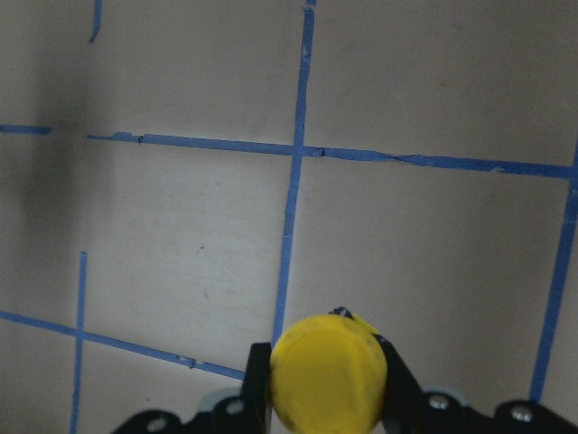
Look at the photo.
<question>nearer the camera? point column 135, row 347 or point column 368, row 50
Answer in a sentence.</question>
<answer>Of point column 368, row 50 and point column 135, row 347, the one nearer the lens is point column 368, row 50.</answer>
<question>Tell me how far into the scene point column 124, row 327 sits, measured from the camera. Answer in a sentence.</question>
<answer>Measured from the camera, point column 124, row 327 is 19.2 inches away.</answer>
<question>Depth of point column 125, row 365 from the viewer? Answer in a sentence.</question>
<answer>Point column 125, row 365 has a depth from the camera of 19.3 inches.</answer>
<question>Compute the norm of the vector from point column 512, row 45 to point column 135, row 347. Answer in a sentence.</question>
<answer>The direct distance between point column 512, row 45 and point column 135, row 347 works out to 19.1 inches.</answer>
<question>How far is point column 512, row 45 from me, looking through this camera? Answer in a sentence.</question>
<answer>Looking through the camera, point column 512, row 45 is about 13.7 inches away.</answer>
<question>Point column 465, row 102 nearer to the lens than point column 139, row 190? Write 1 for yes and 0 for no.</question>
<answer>1</answer>
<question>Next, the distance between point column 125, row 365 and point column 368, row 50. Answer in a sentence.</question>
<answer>Point column 125, row 365 and point column 368, row 50 sit about 17.0 inches from each other.</answer>
